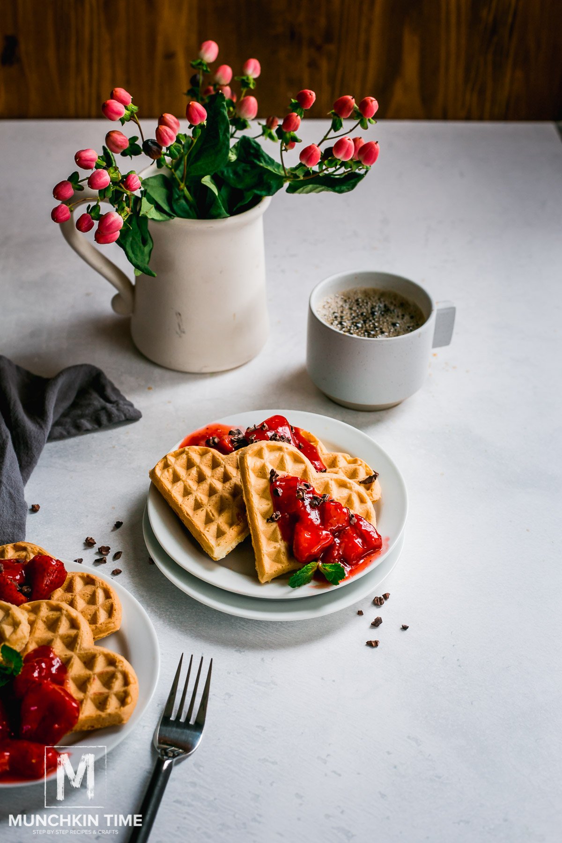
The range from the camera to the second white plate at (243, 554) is 79.6 centimetres.
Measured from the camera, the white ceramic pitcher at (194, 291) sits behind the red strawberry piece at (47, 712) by 23.2 centimetres.
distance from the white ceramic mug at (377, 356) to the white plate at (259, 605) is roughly 21.9 centimetres
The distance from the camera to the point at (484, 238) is 116.1 centimetres.
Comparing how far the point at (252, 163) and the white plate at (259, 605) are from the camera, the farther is the point at (252, 163).
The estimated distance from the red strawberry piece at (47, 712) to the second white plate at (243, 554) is 17.0 centimetres.
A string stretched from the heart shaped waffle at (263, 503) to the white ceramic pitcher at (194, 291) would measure 20.6 centimetres.
